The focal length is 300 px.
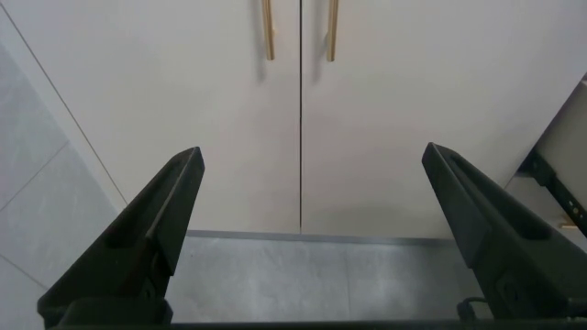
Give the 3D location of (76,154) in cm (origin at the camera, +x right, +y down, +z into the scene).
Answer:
(-40.2, -2.6, 55.3)

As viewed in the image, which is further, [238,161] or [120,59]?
[238,161]

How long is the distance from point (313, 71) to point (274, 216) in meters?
0.326

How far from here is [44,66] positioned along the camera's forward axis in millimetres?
428

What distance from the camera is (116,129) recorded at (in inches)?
19.55

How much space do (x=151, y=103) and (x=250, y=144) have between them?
0.163 meters

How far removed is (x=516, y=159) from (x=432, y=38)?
0.911ft

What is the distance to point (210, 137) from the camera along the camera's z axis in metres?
0.495

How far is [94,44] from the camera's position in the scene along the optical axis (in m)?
0.401

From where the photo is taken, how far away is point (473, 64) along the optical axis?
0.391m

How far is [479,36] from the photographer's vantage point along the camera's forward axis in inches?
14.42

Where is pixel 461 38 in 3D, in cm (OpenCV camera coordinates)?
(20.8, -16.1, 36.9)

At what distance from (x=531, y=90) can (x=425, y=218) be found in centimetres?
29.7

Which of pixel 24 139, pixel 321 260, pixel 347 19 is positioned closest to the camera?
pixel 347 19

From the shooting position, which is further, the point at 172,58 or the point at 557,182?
the point at 557,182

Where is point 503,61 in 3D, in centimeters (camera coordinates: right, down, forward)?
(27.4, -13.8, 38.7)

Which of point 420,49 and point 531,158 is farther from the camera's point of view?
point 531,158

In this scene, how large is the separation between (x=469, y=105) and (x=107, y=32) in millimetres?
505

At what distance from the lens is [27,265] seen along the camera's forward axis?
477mm

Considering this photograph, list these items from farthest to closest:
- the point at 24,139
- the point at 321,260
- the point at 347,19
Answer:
1. the point at 321,260
2. the point at 24,139
3. the point at 347,19

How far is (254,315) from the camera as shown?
26.54 inches

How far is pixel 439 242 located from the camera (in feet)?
2.491

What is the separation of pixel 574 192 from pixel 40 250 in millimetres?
898
